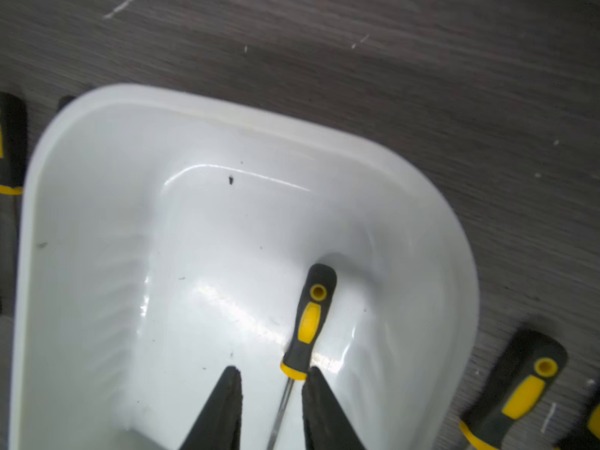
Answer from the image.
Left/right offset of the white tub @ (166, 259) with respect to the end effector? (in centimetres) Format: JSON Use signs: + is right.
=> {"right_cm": -7.1}
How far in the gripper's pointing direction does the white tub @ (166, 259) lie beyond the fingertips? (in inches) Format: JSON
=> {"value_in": 3.0}
